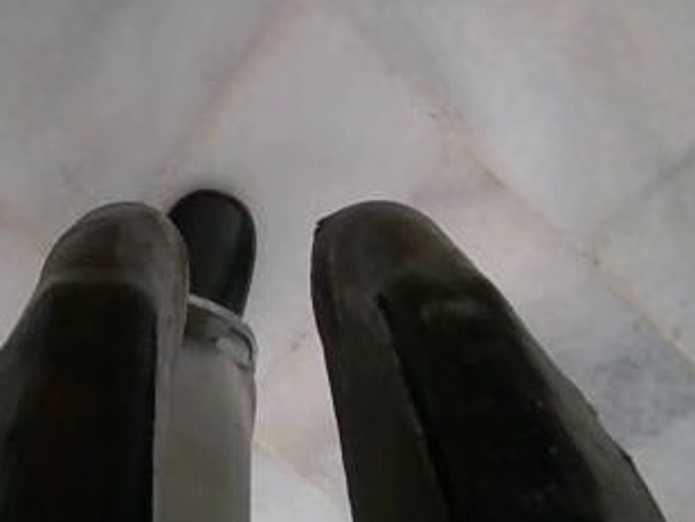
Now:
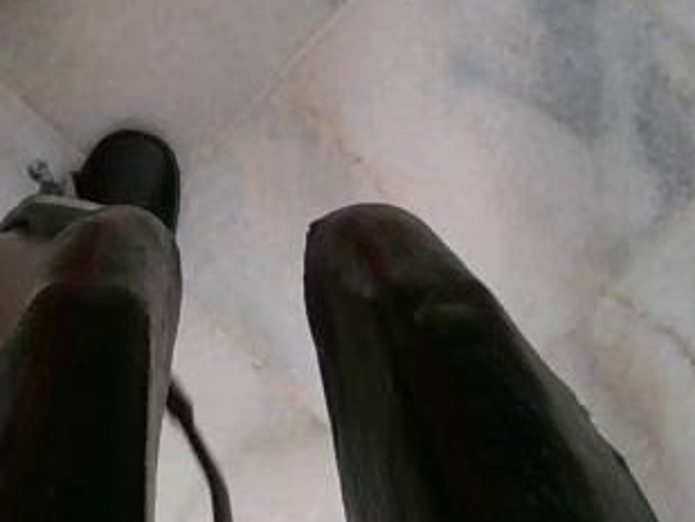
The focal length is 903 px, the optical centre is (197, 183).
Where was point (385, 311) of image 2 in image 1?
on the gripper
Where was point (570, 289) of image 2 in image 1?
out of view
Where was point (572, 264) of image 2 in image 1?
out of view
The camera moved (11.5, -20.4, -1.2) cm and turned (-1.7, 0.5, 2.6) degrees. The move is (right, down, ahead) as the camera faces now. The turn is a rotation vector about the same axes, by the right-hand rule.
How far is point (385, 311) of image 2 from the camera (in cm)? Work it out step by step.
In image 1: it moves with the camera, so can't triangulate
Depth ≈ 7.4 cm
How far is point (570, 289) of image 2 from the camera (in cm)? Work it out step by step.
In image 1: out of view, so can't triangulate
Depth ≈ 63.6 cm
